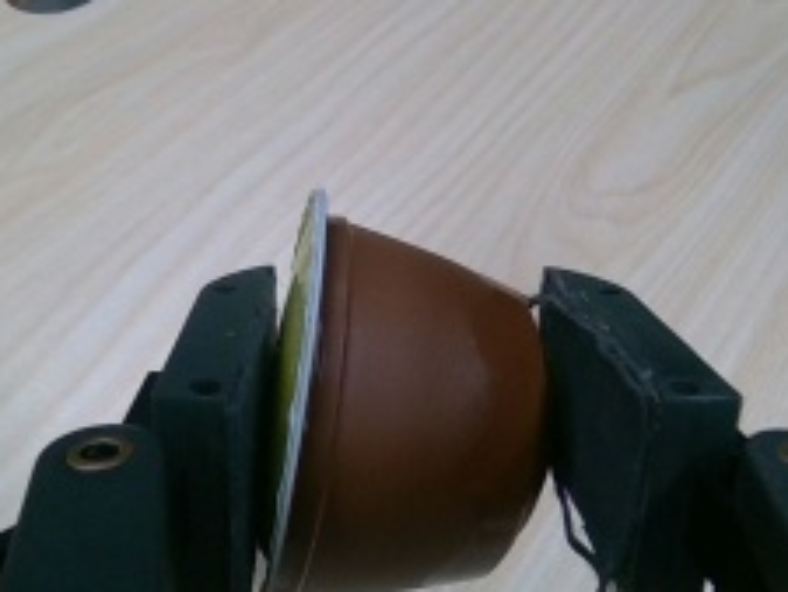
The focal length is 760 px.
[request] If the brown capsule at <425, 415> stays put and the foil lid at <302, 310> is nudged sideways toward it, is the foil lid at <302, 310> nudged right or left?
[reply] right
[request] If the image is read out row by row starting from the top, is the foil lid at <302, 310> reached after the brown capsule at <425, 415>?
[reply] no
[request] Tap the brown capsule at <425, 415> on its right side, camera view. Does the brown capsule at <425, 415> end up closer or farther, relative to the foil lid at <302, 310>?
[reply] closer
